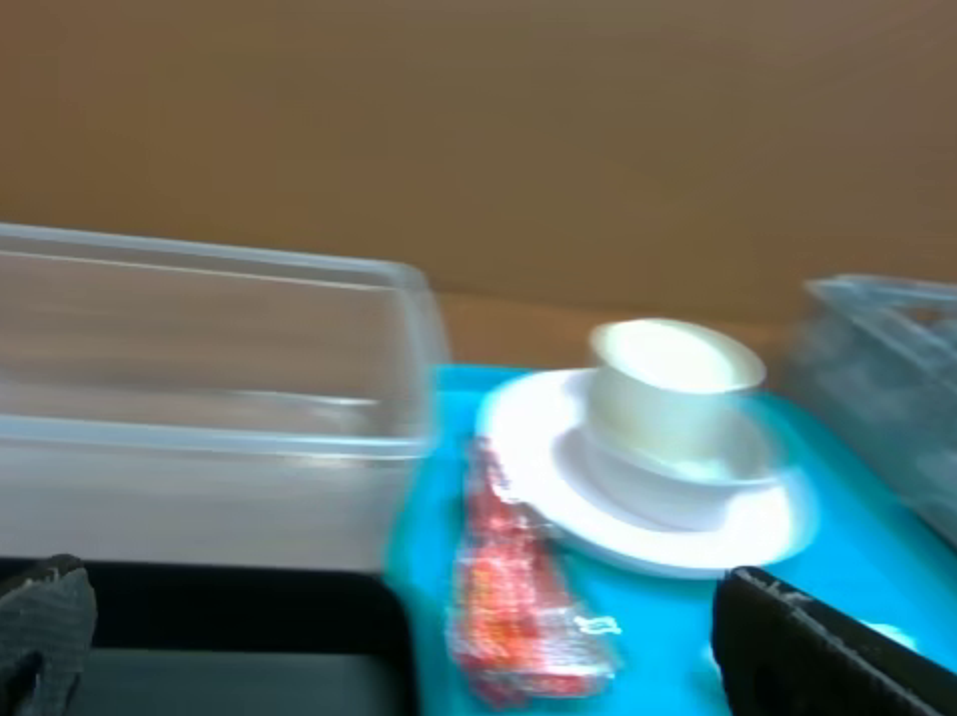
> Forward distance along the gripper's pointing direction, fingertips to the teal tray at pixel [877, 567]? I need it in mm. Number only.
209
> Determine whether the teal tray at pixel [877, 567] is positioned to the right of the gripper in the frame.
yes
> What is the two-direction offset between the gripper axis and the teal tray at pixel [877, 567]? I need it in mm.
270 to the right / 195 down
